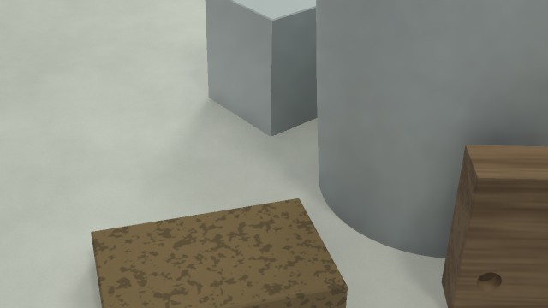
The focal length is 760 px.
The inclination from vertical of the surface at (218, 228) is 90 degrees.
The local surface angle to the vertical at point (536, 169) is 90 degrees.
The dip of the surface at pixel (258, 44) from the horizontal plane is 90 degrees.
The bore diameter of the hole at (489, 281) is 0.01 metres.
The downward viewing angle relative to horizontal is 32 degrees.
